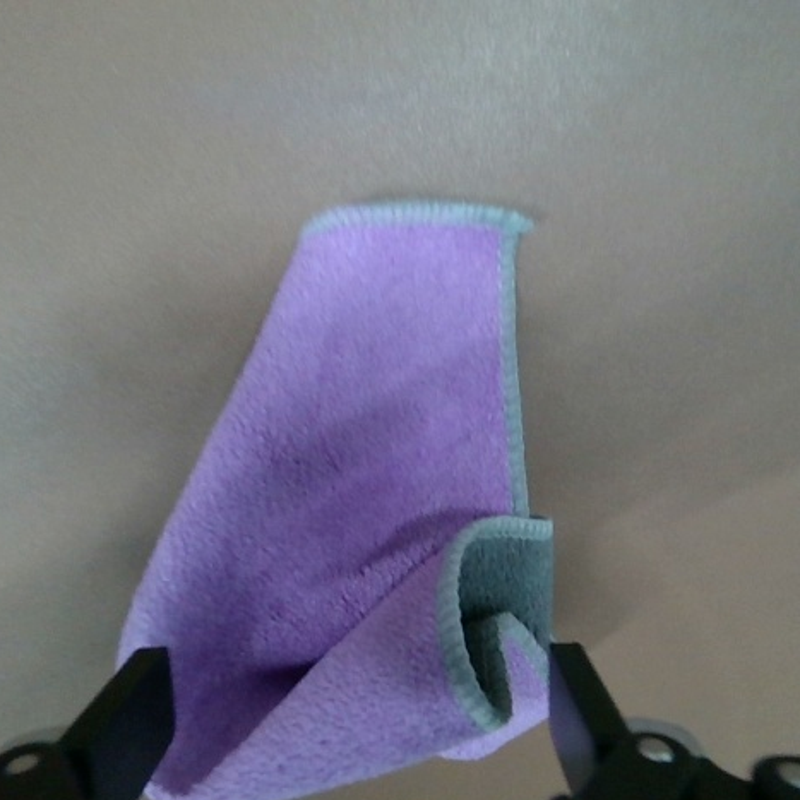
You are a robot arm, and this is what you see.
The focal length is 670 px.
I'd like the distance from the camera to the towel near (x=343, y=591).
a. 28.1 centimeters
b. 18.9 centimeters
b
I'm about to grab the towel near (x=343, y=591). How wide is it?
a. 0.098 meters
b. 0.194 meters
a
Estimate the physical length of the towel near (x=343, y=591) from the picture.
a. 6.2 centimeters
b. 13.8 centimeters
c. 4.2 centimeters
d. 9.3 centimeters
b
